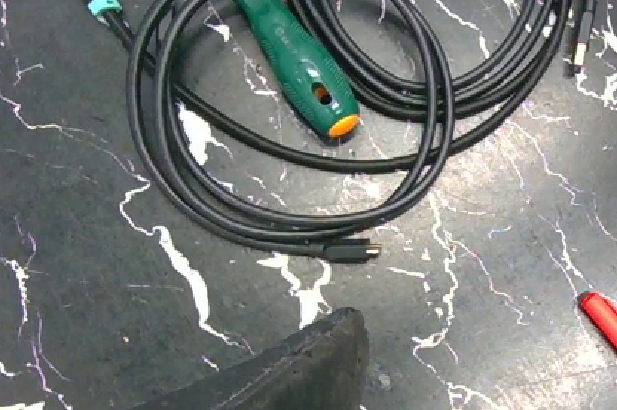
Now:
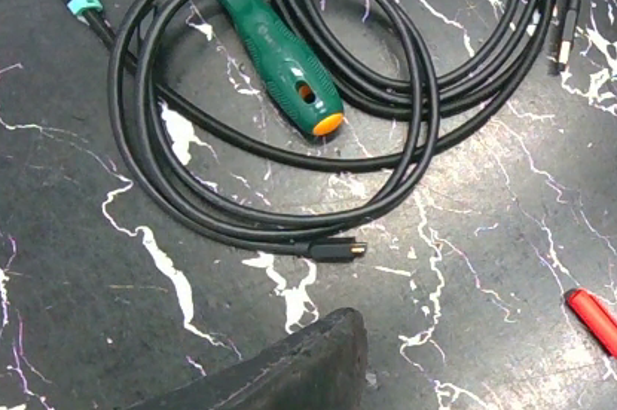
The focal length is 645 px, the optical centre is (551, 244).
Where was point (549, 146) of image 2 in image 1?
[563, 148]
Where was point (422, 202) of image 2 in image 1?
[437, 204]
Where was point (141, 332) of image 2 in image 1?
[158, 331]
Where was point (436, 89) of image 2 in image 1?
[451, 91]
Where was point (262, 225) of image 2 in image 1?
[277, 225]
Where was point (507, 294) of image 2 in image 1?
[520, 297]
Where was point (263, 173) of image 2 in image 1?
[279, 173]
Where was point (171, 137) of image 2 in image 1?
[188, 138]
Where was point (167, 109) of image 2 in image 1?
[184, 109]
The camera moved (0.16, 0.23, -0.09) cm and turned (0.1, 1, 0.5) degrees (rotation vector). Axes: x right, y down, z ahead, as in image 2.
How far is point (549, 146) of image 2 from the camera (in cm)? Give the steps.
In image 1: (563, 148)
Lens distortion: small
Without the rotation = (563, 148) rotated by (-0.1, -1, -0.5) degrees = (551, 149)
Disparity in y = 149 − 146 = 3 px, too small to triangulate
Depth ≈ 35.4 cm
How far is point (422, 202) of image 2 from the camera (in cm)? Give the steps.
In image 1: (437, 204)
Lens distortion: small
Without the rotation = (437, 204) rotated by (-0.1, -1, -0.5) degrees = (425, 206)
Disparity in y = 206 − 202 = 4 px, too small to triangulate
Depth ≈ 33.1 cm
